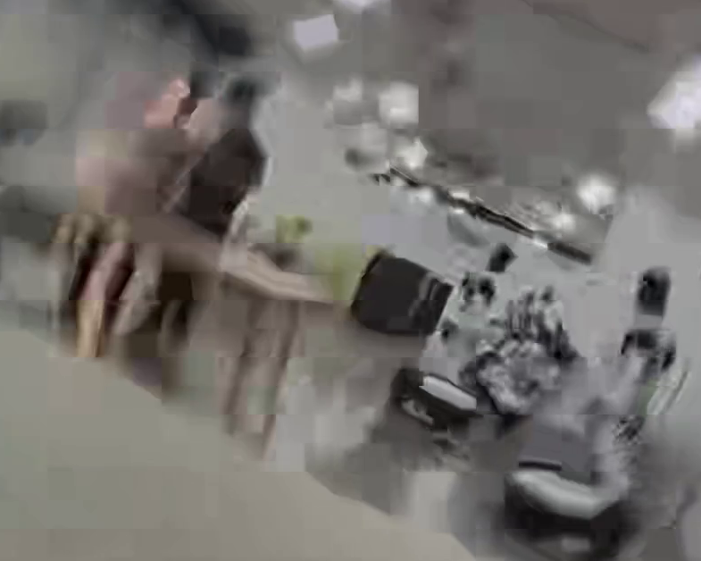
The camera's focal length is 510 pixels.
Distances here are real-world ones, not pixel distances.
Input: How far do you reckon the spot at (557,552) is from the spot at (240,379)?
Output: 166.3 centimetres
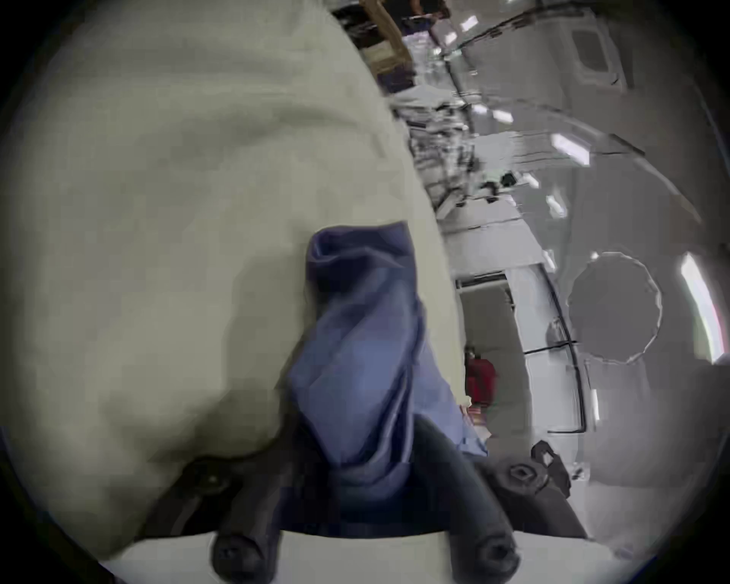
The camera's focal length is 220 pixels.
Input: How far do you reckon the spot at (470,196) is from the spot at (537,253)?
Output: 135.1 centimetres
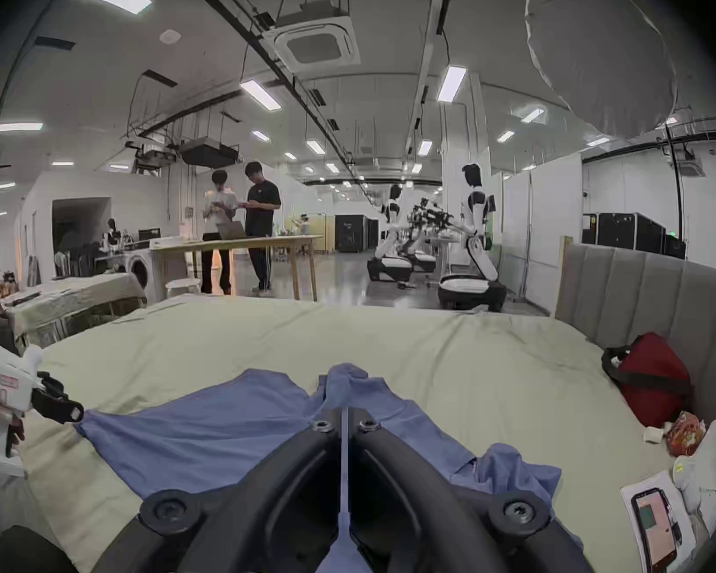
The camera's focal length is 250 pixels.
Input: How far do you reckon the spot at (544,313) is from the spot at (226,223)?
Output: 363.9 centimetres
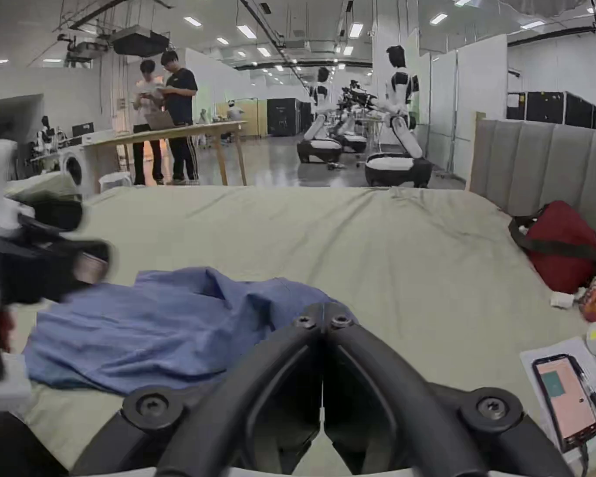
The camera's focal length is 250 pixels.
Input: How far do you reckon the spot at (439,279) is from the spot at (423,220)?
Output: 31.3 centimetres
